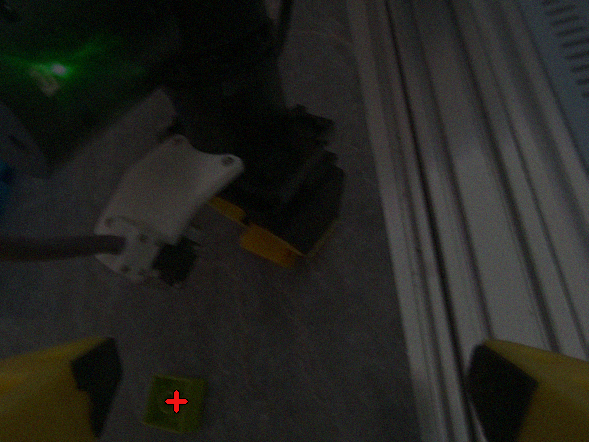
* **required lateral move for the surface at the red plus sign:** left
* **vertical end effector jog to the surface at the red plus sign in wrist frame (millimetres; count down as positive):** +137
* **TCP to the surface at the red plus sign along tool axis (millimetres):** 90
